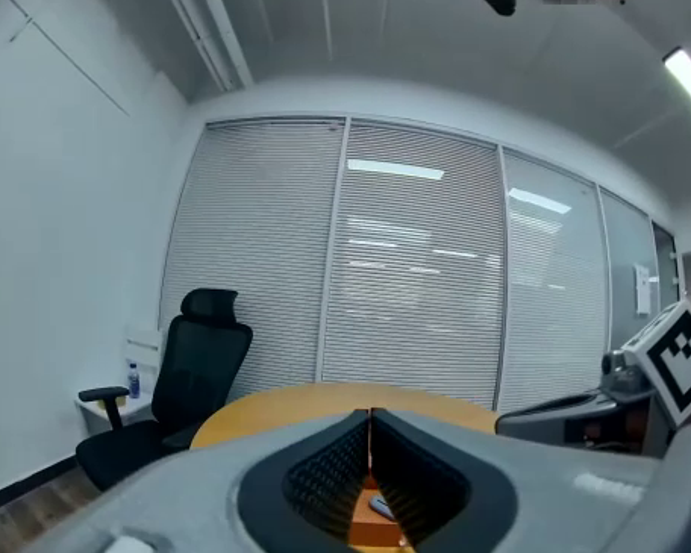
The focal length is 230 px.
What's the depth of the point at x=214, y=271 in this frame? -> Approximately 1.36 m
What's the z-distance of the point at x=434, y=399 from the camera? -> Approximately 0.87 m
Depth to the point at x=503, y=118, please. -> Approximately 1.44 m
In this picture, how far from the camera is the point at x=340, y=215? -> Approximately 1.36 m
